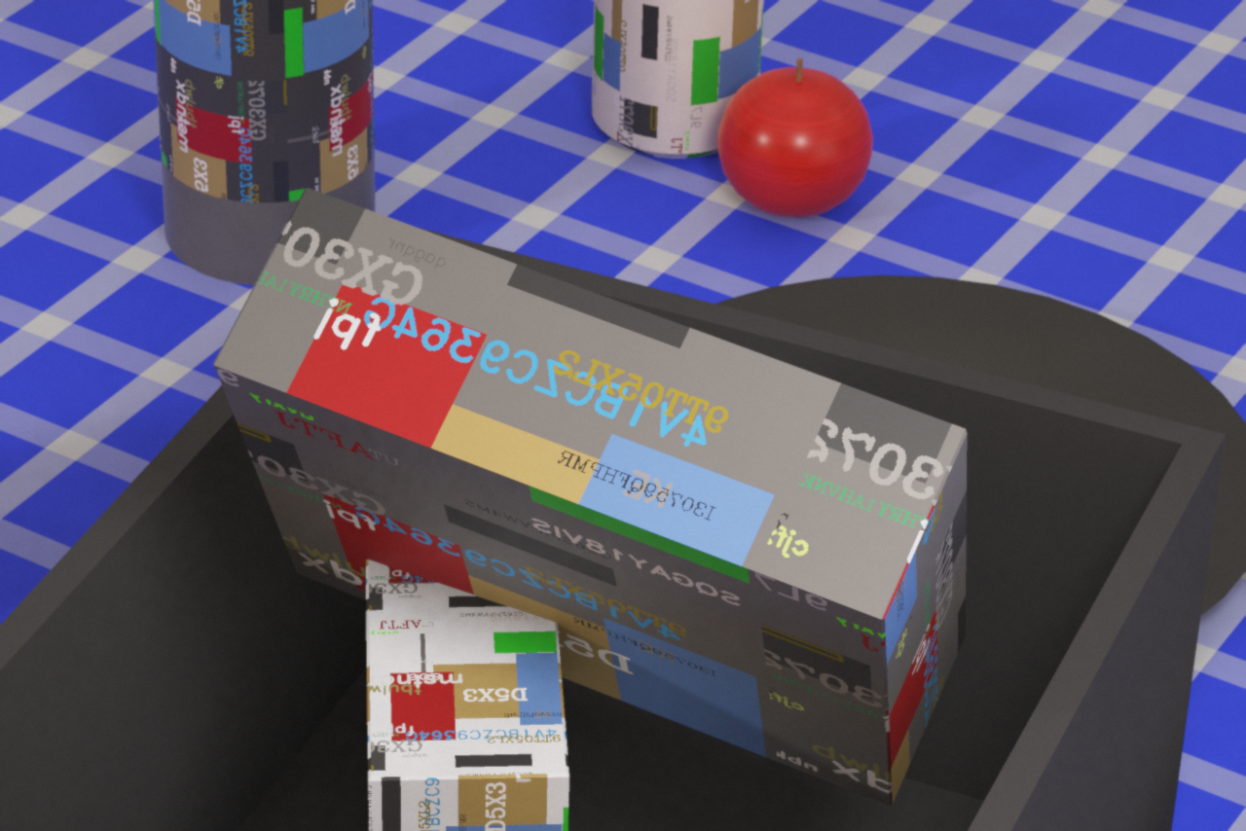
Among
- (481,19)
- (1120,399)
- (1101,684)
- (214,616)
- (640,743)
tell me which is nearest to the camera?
(1101,684)

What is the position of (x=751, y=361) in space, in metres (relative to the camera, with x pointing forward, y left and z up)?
(1.111, -0.036, 0.015)

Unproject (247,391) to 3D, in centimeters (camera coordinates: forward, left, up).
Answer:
(113.1, 10.7, 0.7)

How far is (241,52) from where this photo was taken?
1.566 meters

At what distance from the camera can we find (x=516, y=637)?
46.88 inches

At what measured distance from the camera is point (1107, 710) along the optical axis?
1191mm

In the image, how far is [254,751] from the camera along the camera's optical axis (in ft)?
4.409

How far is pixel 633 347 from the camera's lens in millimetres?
1115

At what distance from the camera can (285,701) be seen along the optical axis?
1.359m

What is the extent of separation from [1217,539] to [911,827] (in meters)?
0.197

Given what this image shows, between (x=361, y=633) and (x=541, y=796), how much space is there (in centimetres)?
27.7

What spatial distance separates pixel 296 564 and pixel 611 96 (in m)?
0.498

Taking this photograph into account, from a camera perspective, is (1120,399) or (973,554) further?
(1120,399)

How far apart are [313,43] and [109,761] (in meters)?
0.422

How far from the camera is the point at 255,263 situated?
162.3 cm

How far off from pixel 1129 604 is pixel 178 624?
0.301 metres

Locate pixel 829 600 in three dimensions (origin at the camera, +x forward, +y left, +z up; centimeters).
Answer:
(108.0, -5.6, -5.0)

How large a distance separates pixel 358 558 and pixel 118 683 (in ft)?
0.276

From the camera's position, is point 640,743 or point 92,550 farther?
point 640,743

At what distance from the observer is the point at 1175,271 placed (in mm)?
1654

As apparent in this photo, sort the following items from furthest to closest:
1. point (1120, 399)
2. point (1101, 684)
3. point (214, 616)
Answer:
point (1120, 399) > point (214, 616) > point (1101, 684)

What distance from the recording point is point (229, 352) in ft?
3.688

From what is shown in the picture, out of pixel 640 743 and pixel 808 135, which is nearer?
pixel 640 743
